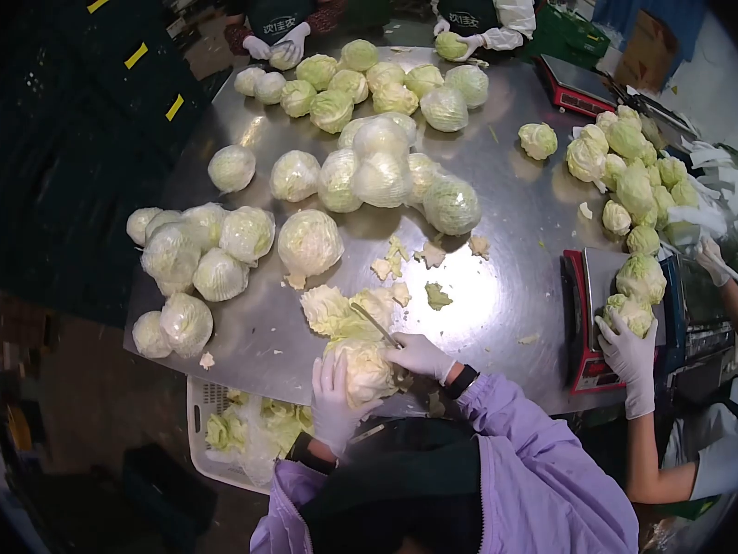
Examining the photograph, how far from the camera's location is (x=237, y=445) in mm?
832

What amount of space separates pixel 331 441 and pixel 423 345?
219 millimetres

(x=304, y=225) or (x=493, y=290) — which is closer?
(x=304, y=225)

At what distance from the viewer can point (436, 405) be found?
1.678 ft

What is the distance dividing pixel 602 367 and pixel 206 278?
888 mm

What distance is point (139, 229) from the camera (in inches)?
25.67

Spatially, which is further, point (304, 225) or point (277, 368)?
point (277, 368)

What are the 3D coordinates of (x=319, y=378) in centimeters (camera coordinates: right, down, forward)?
(-8.1, 16.7, 44.2)

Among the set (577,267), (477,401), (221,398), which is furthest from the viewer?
(221,398)

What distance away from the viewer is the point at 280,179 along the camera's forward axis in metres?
0.61

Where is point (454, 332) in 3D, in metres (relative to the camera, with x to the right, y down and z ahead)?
(0.177, 0.115, 0.561)

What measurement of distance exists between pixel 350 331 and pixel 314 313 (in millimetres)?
86

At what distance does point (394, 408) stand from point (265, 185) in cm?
66.6

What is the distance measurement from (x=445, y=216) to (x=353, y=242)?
0.22 m

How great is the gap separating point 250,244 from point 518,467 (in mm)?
592

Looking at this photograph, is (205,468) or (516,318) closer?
(516,318)

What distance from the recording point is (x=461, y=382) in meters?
0.39

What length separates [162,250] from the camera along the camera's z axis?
1.475ft

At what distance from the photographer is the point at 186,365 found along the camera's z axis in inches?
23.49

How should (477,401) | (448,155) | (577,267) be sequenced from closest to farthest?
(477,401) < (577,267) < (448,155)

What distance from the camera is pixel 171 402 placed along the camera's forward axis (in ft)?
4.62

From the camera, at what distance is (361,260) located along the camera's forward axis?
62.9cm

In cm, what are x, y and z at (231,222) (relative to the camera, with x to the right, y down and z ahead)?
(-29.4, -11.7, 54.9)
